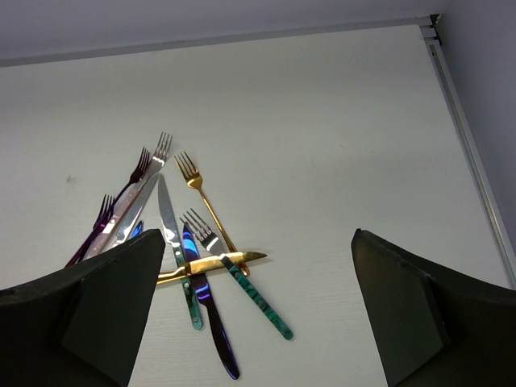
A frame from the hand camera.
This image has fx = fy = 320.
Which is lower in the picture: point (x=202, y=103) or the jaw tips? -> The jaw tips
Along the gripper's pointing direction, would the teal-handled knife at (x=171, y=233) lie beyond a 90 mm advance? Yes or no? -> Yes
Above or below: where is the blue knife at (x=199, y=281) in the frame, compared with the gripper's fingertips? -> Below
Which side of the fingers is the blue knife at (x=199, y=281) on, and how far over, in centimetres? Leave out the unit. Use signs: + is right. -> -7.6
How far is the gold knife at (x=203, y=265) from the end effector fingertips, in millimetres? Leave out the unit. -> 301
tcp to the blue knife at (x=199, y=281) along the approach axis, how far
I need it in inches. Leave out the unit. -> 4.2
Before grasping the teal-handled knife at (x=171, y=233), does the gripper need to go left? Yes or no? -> Yes
